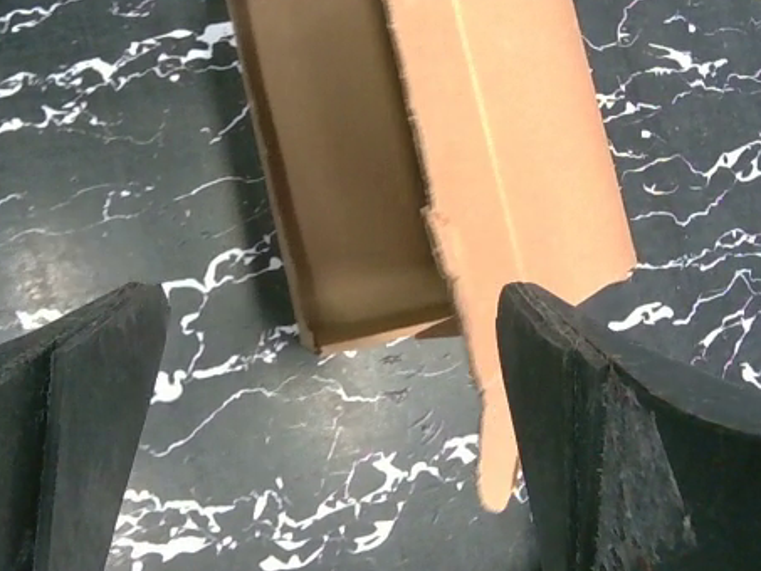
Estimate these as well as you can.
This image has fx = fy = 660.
3 cm forward along the gripper axis — would that still leave it short of the box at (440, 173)?
Yes.
Is my end effector aligned on the box inside 1 cm?
No.
